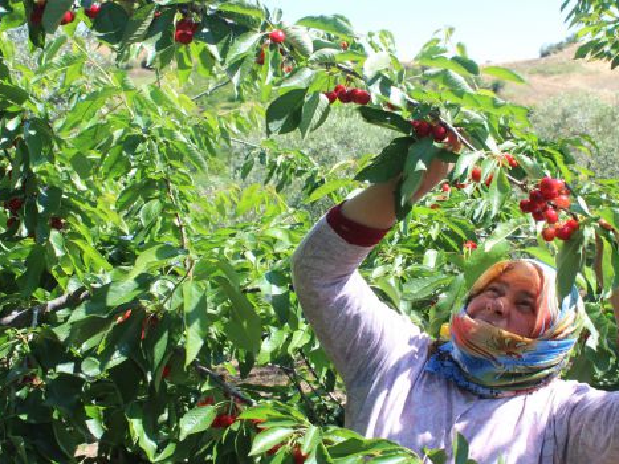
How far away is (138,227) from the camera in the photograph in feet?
10.6

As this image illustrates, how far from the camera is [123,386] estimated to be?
1951 millimetres

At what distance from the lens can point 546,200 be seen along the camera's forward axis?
1.45 meters

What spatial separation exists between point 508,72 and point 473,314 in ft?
1.95

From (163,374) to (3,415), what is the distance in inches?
15.6

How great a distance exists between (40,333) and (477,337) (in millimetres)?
1164

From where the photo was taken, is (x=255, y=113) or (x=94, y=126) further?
(x=255, y=113)

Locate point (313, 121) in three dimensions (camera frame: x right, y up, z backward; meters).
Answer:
(0.01, 0.21, -1.44)

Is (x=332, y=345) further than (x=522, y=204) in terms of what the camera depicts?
Yes

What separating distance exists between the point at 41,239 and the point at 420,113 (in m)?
1.22

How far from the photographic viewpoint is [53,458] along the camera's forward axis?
1.89 metres

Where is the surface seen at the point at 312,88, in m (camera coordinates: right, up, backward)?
(0.01, 0.29, -1.48)

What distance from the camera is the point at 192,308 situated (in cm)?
155

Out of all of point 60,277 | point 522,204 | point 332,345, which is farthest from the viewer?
point 60,277

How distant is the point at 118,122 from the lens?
2459mm

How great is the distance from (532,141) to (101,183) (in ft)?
6.66

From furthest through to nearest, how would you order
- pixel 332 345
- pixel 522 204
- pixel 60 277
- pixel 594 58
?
pixel 594 58 → pixel 60 277 → pixel 332 345 → pixel 522 204

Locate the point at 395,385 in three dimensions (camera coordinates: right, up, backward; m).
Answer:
(0.21, -0.37, -1.78)

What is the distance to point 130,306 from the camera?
1769 mm

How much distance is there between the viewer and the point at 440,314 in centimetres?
211

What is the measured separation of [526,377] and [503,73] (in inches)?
27.1

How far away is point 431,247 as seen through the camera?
2.99 m
